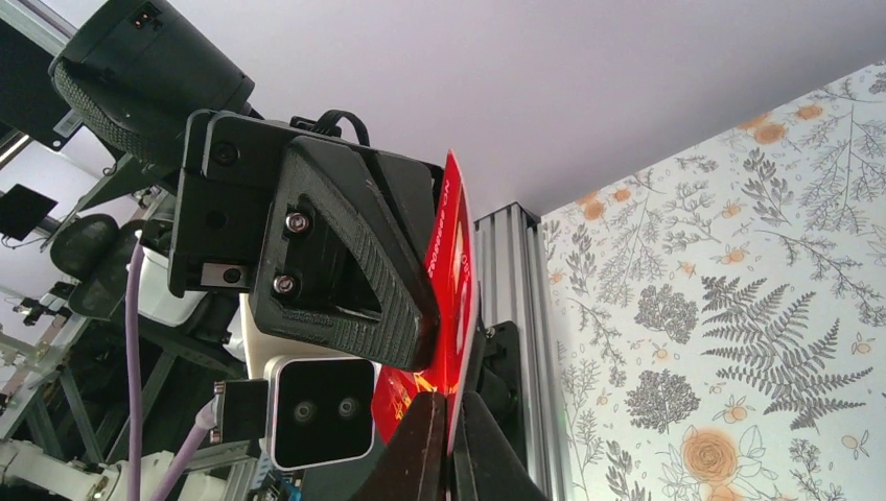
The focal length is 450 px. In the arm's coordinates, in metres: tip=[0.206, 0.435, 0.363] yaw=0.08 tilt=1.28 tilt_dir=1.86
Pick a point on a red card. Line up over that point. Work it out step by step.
Red card: at (457, 282)
Where the gripper would land: below the image
Gap right in the image ≈ 0.013 m
Gap up in the image ≈ 0.018 m
Image right, in the arm's axes = (cos(yaw), sin(yaw)) = (cos(0.08), sin(0.08)) = (0.997, 0.080)
Image up, in the arm's axes = (-sin(yaw), cos(yaw)) = (-0.080, 0.997)
Move = gap right * image right + gap up * image up = 0.013 * (0.997, 0.080) + 0.018 * (-0.080, 0.997) = (0.012, 0.019) m
New position = tip + move = (0.206, 0.435) + (0.012, 0.019) = (0.218, 0.454) m
Distance to move = sqrt(0.012^2 + 0.019^2) = 0.022 m
Lined up before the move (within 0.02 m)? 0.022 >= 0.02, so no
